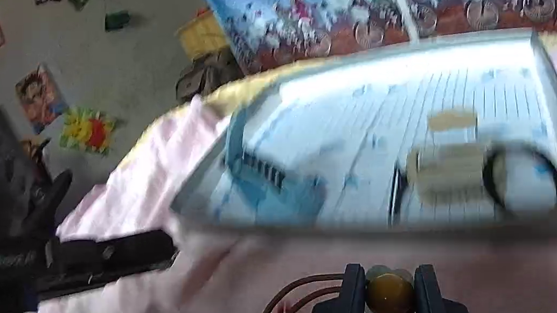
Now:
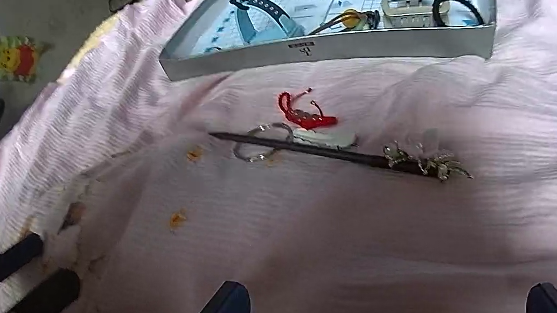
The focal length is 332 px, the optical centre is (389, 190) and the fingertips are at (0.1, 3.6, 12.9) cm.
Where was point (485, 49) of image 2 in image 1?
out of view
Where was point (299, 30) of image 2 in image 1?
[320, 187]
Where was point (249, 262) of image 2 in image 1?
out of view
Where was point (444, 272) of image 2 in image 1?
out of view
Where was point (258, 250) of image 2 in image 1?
out of view
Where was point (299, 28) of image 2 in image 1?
[320, 183]
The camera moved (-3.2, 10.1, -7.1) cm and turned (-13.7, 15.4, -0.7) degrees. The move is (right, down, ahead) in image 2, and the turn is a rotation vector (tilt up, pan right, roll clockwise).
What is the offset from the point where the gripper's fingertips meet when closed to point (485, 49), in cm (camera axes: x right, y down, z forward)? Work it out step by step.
Match in image 1: out of view, so can't triangulate
Depth by eye ≈ 25.1 cm
Right of the camera ≈ 8.0 cm
Down from the camera ≈ -11.8 cm
From the fingertips = (right, down, depth) − fingertips = (8.0, -11.8, 25.1) − (0.1, 3.6, 12.9) = (7.9, -15.4, 12.2) cm
Would the fingertips close on that exact spot? no
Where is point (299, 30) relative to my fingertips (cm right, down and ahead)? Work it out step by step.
Match in image 1: (320, 187)
Lens distortion: too large to triangulate
Depth by eye ≈ 28.8 cm
Right of the camera ≈ -8.7 cm
Down from the camera ≈ -15.5 cm
From the fingertips = (right, down, depth) − fingertips = (-8.7, -15.5, 28.8) − (0.1, 3.6, 12.9) = (-8.8, -19.1, 15.9) cm
Would the fingertips close on that exact spot? no
